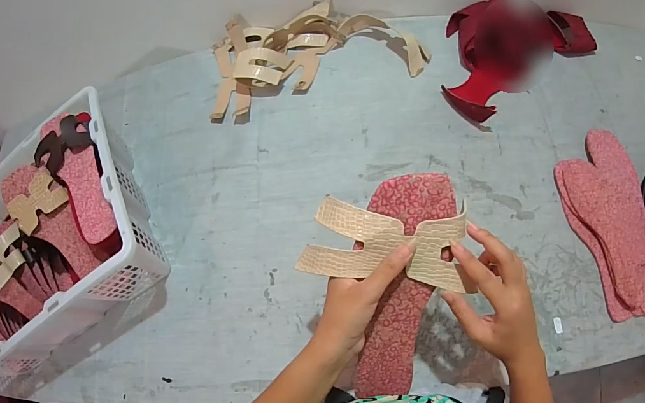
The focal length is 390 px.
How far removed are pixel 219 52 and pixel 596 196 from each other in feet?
2.386

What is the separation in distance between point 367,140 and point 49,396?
74.5 centimetres

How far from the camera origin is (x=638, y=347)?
0.427 meters

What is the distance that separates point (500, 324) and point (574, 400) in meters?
1.144

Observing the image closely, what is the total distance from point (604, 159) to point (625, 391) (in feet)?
3.468

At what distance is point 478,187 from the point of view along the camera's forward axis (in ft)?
1.868

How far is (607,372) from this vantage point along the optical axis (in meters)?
0.994

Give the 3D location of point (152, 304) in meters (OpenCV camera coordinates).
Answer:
(-0.274, 0.156, 0.568)

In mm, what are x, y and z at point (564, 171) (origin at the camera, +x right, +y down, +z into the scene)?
(381, -60, 539)

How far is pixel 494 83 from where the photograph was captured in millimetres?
633

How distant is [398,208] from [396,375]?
0.180m

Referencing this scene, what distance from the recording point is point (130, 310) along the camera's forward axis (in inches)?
22.27

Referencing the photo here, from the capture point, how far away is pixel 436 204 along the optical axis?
313 millimetres

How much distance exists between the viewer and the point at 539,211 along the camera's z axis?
536 mm

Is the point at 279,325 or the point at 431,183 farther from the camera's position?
the point at 279,325

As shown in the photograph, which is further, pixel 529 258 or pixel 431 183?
pixel 529 258

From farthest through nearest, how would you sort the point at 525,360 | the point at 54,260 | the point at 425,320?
the point at 54,260, the point at 425,320, the point at 525,360

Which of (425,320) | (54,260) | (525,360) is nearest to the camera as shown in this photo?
(525,360)

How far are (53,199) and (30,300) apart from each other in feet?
0.610

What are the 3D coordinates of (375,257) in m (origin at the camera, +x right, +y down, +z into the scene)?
(0.045, 0.047, 0.325)

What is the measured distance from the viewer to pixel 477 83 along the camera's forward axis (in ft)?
2.088

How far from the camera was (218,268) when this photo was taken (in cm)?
57.7
